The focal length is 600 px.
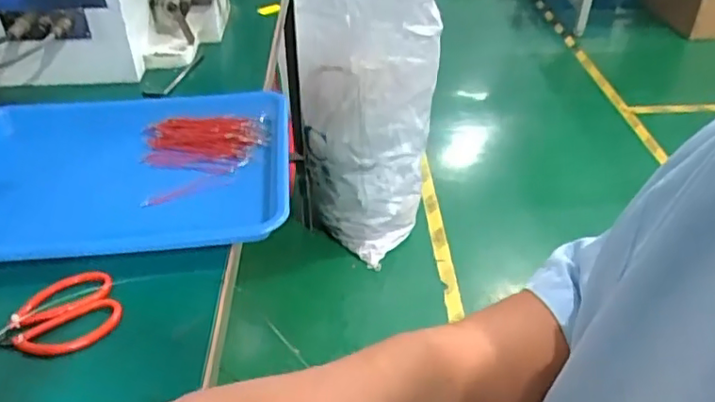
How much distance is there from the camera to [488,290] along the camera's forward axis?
1.602 meters

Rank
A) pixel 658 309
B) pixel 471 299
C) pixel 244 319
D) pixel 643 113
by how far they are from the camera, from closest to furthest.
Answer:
pixel 658 309, pixel 244 319, pixel 471 299, pixel 643 113

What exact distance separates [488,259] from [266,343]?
2.056 ft

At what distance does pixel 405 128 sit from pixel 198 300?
0.988m

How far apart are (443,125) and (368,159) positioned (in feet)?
2.519

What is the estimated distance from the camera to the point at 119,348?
45.3cm

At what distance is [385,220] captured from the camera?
155.0 centimetres

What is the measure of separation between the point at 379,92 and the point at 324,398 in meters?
1.152

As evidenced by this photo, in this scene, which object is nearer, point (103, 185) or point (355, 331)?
point (103, 185)

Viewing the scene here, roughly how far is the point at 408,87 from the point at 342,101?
0.150 m

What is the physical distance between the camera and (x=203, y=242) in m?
0.518

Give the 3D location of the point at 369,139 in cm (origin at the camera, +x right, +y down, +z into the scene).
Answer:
(2.9, -14.2, 138.5)

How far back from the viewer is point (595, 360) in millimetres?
297

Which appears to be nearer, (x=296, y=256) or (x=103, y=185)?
(x=103, y=185)

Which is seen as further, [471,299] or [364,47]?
[471,299]

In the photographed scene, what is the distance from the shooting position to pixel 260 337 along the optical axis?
139.8cm

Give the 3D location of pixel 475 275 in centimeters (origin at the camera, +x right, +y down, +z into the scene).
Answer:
(31.5, 19.7, 160.1)

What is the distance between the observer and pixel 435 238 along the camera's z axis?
5.299 feet

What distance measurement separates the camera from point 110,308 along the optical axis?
468 millimetres

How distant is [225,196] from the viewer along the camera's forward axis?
0.565 metres

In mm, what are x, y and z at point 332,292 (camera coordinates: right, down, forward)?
(-62, 225, 1498)

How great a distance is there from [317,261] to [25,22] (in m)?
0.954

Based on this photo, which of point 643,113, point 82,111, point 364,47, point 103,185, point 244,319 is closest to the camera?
point 103,185
